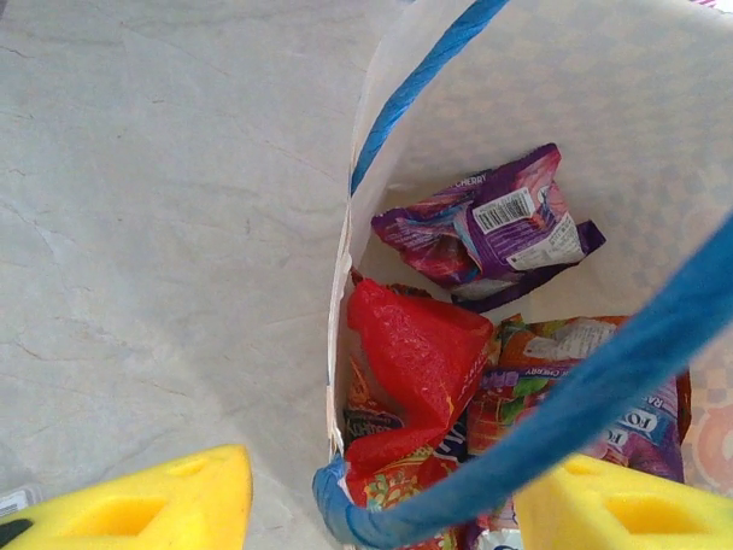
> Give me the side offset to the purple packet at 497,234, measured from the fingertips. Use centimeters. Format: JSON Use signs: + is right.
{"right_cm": 7}
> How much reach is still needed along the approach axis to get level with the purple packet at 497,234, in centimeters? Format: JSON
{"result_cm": 21}
